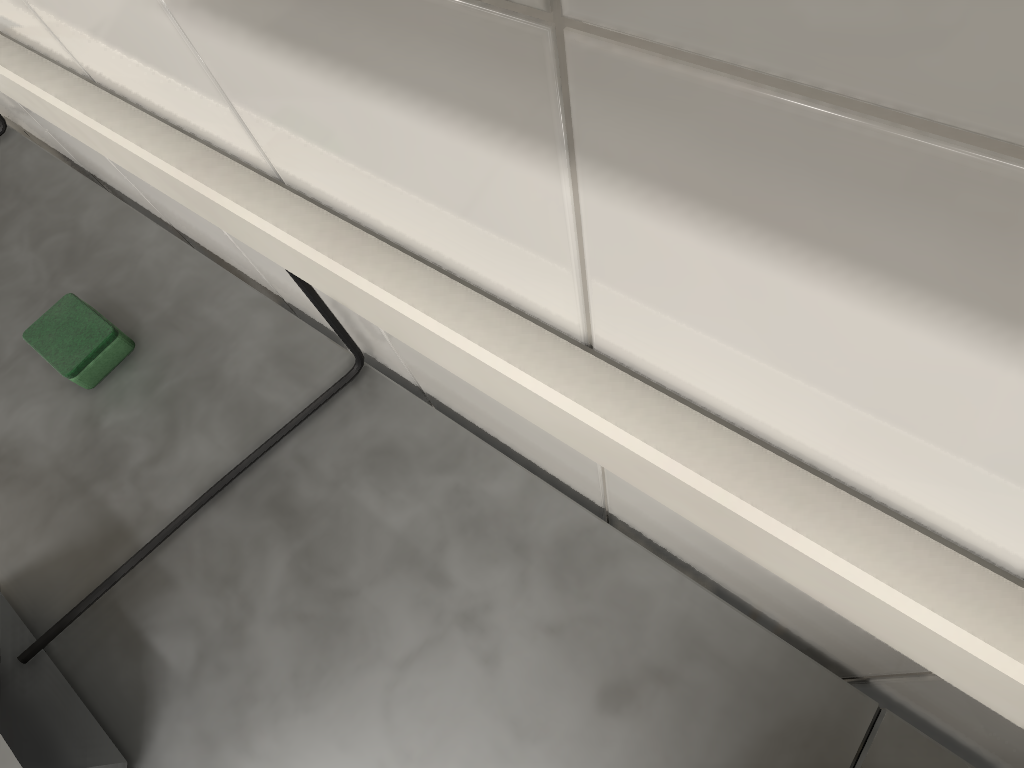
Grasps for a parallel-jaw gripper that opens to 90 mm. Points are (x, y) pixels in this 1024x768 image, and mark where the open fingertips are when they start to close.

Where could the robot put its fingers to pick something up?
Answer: [[52, 374], [118, 314]]

